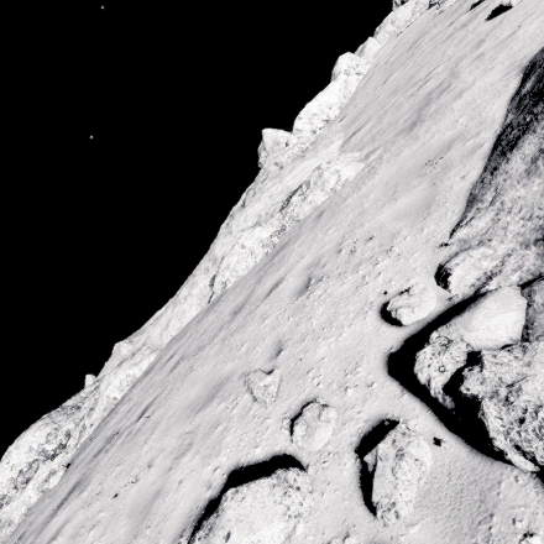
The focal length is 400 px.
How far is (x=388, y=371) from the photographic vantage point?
430 cm

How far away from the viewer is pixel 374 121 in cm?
1262

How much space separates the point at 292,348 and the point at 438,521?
2.88 meters

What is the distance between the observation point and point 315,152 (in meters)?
15.1

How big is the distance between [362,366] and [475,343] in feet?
4.55

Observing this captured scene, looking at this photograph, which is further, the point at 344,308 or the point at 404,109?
the point at 404,109

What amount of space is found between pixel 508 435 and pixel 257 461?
2.62 meters

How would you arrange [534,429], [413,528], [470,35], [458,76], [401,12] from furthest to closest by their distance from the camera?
[401,12] > [470,35] > [458,76] > [413,528] > [534,429]

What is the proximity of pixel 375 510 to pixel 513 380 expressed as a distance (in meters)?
1.46

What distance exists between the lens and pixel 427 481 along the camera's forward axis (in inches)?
129

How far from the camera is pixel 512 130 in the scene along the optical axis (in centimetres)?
585

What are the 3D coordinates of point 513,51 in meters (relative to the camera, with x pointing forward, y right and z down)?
(8.59, 5.05, -4.71)

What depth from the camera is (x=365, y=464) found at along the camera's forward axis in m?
3.70

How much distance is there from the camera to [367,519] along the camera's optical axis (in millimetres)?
3347

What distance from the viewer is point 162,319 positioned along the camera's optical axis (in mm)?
14200

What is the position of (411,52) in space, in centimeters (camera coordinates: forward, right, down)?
(1747, 606, -977)

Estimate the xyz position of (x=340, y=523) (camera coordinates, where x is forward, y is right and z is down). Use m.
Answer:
(3.46, 0.52, 1.99)

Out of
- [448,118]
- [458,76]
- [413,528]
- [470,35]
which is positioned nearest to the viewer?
[413,528]

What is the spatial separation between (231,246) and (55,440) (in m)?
9.18

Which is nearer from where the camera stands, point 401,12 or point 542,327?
point 542,327

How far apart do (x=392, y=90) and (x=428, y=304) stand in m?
12.4

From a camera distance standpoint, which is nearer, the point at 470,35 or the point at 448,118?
the point at 448,118

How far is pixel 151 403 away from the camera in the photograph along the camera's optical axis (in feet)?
27.6
